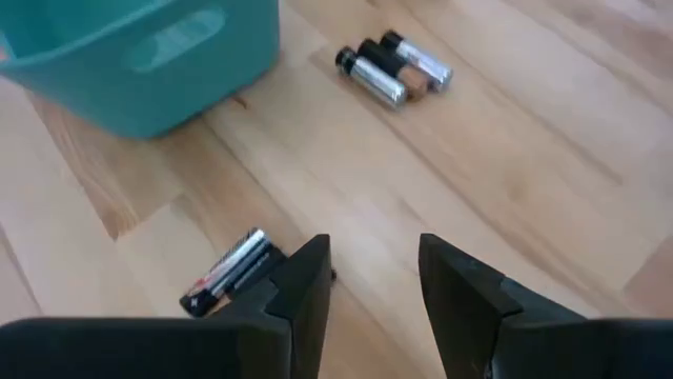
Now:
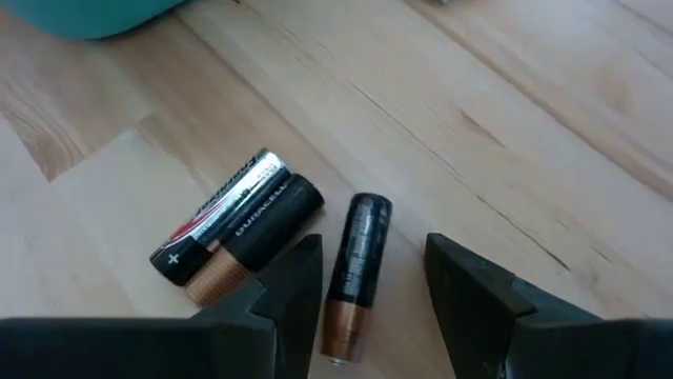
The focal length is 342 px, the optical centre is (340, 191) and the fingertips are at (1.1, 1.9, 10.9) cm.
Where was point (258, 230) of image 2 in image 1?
[249, 284]
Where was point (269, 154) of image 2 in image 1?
[259, 230]
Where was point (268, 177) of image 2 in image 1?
[258, 247]
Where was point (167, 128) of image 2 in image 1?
[193, 205]
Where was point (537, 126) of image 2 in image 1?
[454, 210]
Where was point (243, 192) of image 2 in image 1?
[241, 256]
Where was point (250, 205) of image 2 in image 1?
[245, 267]
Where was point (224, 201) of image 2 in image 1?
[228, 262]
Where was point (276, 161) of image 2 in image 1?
[263, 236]
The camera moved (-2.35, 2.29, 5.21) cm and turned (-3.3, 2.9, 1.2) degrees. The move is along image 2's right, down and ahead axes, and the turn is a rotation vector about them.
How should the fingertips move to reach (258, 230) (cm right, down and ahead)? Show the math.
In image 1: (249, 284)
Lens distortion: small
Without the rotation = (249, 284) rotated by (3.3, -2.9, -1.2) degrees = (233, 266)
Disparity in y = 266 − 230 = 36 px
Pixels from centre = 266 − 191 = 75 px
Depth = (focal length × move down − pixels from centre × move ahead) / disparity = (342 × 2.29 − 75 × 5.21) / 36 = (783.18 − 390.75) / 36 = 392.43 / 36 = 10.9 cm
Right of the camera = (x − centre x) × depth / focal length = (258 − 340) × 10.9 / 342 = -2.6 cm
Down from the camera = (y − centre y) × depth / focal length = (230 − 191) × 10.9 / 342 = 1.2 cm
Offset = (right, down, depth) − fingertips = (-2.6, 1.2, 10.9) − (1.1, 1.9, 10.9) = (-3.7, -0.7, 0.0) cm
Between the fingers? maybe
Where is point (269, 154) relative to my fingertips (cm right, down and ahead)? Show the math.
In image 1: (259, 230)
Lens distortion: small
Without the rotation = (259, 230) rotated by (3.3, -2.9, -1.2) degrees = (242, 212)
Disparity in y = 212 − 154 = 58 px
Pixels from centre = 212 − 191 = 21 px
Depth = (focal length × move down − pixels from centre × move ahead) / disparity = (342 × 2.29 − 21 × 5.21) / 58 = (783.18 − 109.41) / 58 = 673.77 / 58 = 11.6 cm
Right of the camera = (x − centre x) × depth / focal length = (269 − 340) × 11.6 / 342 = -2.4 cm
Down from the camera = (y − centre y) × depth / focal length = (154 − 191) × 11.6 / 342 = -1.3 cm
Offset = (right, down, depth) − fingertips = (-2.4, -1.3, 11.6) − (1.1, 1.9, 10.9) = (-3.5, -3.2, 0.7) cm
Between the fingers? no
